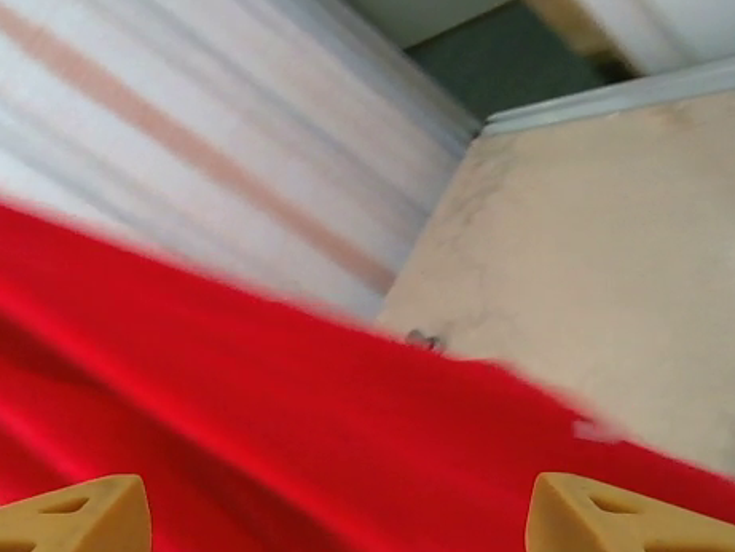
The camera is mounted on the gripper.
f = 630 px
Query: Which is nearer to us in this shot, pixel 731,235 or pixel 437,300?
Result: Pixel 731,235, I think.
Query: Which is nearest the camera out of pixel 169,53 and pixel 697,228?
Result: The nearer one is pixel 697,228.
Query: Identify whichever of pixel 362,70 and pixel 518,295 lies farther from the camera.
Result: Looks like pixel 362,70.
